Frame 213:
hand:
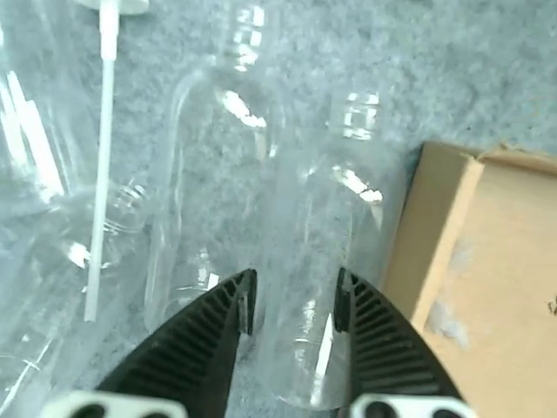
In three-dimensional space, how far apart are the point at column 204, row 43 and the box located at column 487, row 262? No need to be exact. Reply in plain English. The point at column 204, row 43 and the box located at column 487, row 262 are 14 cm apart.
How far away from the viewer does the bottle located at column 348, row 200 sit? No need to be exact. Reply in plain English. The camera depth at the bottle located at column 348, row 200 is 16 cm.
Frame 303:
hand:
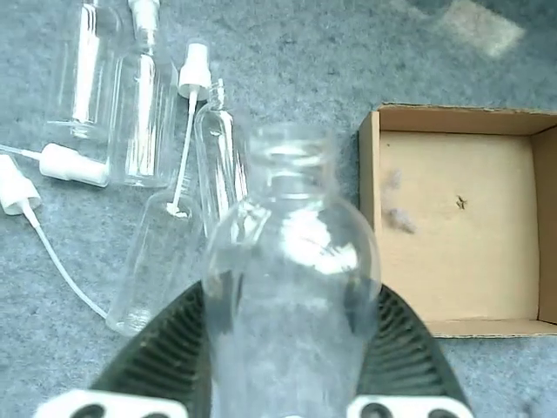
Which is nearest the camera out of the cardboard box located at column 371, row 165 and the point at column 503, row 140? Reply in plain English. Comparing the cardboard box located at column 371, row 165 with the point at column 503, row 140, the nearer to the camera is the cardboard box located at column 371, row 165.
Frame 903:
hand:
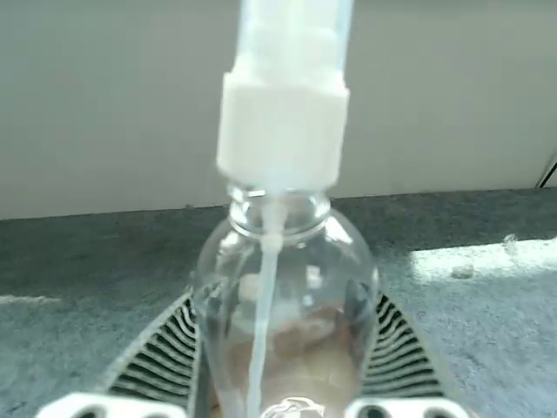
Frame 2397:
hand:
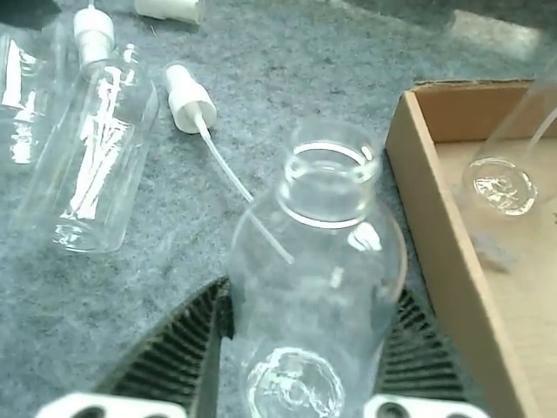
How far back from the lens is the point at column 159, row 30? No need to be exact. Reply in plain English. The camera's distance to the point at column 159, row 30 comes out to 26 cm.
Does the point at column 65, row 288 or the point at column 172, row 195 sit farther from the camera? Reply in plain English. In terms of distance to the camera, between the point at column 65, row 288 and the point at column 172, row 195 the larger belongs to the point at column 172, row 195.
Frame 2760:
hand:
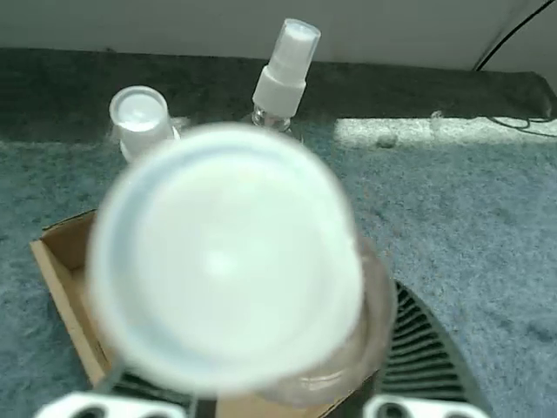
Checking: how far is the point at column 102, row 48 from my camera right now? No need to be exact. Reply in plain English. The photo places the point at column 102, row 48 at a depth of 38 cm.
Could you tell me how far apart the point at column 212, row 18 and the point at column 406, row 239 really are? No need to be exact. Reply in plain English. The Euclidean distance from the point at column 212, row 18 to the point at column 406, row 239 measures 27 cm.
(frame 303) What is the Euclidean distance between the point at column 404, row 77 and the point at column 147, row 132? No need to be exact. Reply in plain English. Measured in 3D, the distance from the point at column 404, row 77 to the point at column 147, row 132 is 20 cm.
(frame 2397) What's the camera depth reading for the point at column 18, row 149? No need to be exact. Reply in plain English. Looking through the camera, the point at column 18, row 149 is about 21 cm away.
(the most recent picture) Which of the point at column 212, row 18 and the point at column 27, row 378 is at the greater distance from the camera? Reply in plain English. From the camera's viewpoint, the farther of the point at column 212, row 18 and the point at column 27, row 378 is the point at column 212, row 18.
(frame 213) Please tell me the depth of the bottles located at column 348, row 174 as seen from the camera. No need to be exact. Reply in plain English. The z-distance from the camera to the bottles located at column 348, row 174 is 15 cm.
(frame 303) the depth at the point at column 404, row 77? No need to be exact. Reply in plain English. Relative to the camera, the point at column 404, row 77 sits at a depth of 32 cm.
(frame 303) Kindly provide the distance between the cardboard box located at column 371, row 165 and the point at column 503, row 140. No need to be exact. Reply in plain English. A string stretched from the cardboard box located at column 371, row 165 to the point at column 503, row 140 would measure 13 cm.
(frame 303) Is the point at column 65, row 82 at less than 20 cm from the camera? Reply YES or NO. NO
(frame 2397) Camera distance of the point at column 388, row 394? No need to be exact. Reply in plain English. The range from the camera to the point at column 388, row 394 is 8 cm.
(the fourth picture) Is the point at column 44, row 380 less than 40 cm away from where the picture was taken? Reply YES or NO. YES
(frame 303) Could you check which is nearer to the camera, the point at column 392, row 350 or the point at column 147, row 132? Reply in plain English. Of the point at column 147, row 132 and the point at column 392, row 350, the one nearer the lens is the point at column 392, row 350.
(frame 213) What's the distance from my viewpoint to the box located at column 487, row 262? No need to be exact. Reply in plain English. Measured from the camera, the box located at column 487, row 262 is 17 cm away.
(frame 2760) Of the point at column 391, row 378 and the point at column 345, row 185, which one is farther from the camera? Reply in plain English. Ranking the point at column 345, row 185 and the point at column 391, row 378 by depth, the farther comes out as the point at column 345, row 185.
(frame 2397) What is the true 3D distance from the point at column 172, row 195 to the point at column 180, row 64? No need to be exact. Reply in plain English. The straight-line distance between the point at column 172, row 195 and the point at column 180, row 64 is 10 cm.
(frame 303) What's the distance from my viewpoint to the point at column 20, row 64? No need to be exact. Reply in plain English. The depth of the point at column 20, row 64 is 29 cm.
